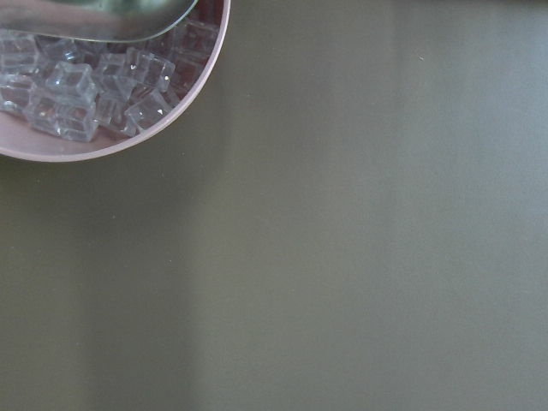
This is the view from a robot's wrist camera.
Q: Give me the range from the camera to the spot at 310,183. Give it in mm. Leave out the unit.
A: 330
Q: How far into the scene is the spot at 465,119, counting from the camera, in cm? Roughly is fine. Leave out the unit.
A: 34
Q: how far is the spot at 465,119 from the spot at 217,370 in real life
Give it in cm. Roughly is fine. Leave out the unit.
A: 30
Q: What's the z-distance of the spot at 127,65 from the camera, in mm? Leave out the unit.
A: 260
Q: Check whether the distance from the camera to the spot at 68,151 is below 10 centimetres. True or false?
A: False.
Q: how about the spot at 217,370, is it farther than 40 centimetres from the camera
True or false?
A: False.
